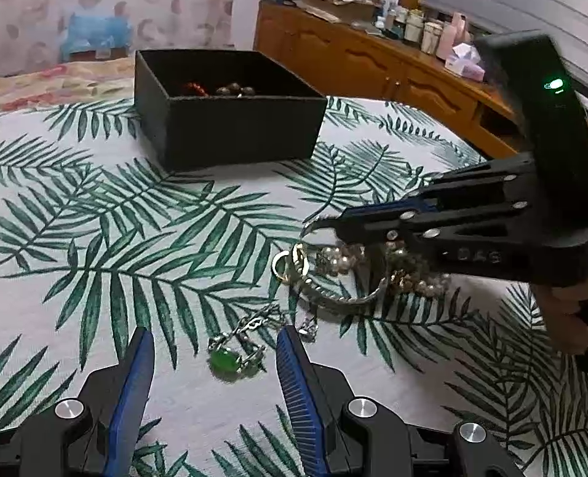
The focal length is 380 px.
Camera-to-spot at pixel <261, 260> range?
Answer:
roughly 21.4 cm
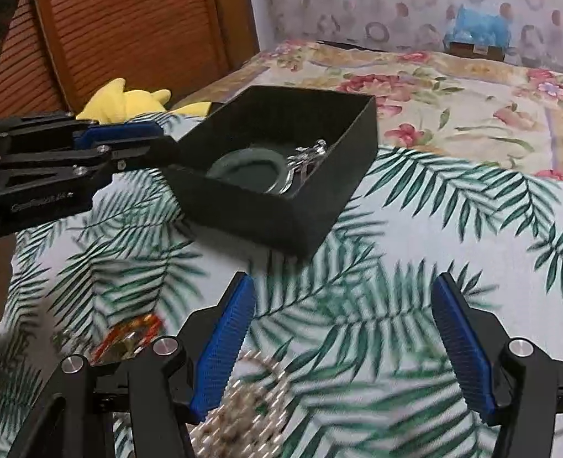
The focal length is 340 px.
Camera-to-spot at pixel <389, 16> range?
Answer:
roughly 165.0 cm
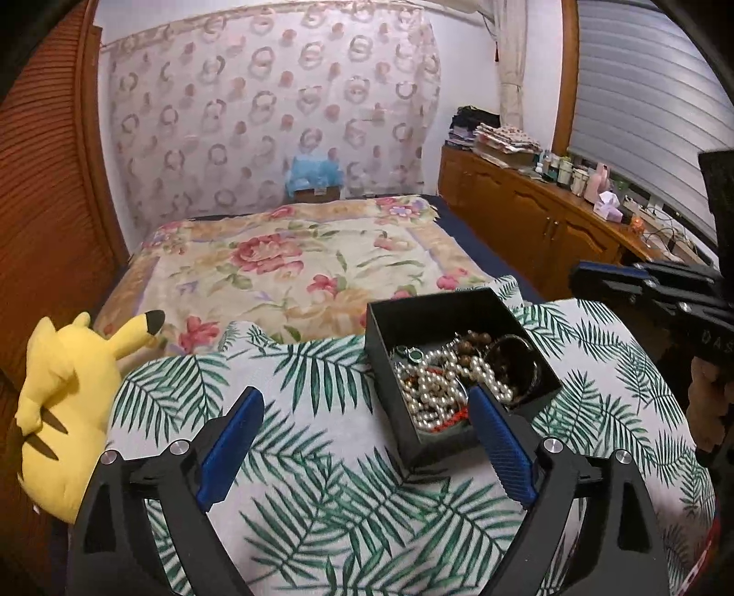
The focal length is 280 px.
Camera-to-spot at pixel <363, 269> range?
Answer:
roughly 88.1 cm
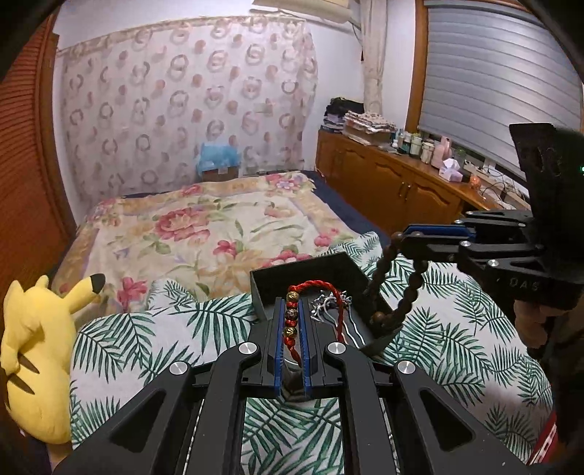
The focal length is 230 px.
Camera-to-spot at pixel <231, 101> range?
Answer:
roughly 153.7 cm
